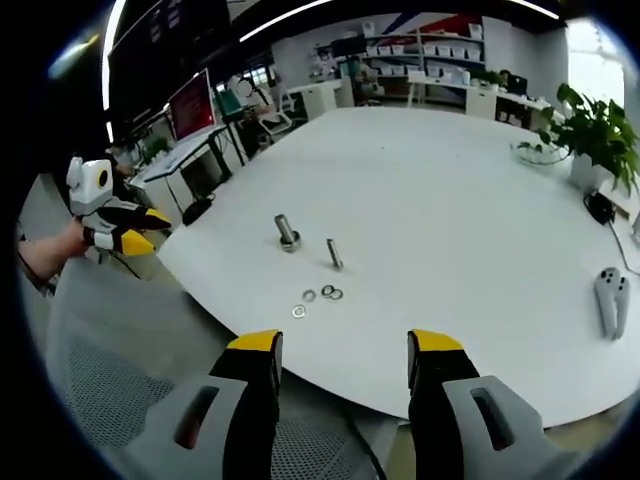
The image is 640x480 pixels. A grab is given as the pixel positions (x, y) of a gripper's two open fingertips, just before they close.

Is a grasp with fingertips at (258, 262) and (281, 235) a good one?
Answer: No

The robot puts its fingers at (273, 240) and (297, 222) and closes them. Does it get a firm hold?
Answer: Yes

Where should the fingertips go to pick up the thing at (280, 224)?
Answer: [[272, 241], [298, 221]]

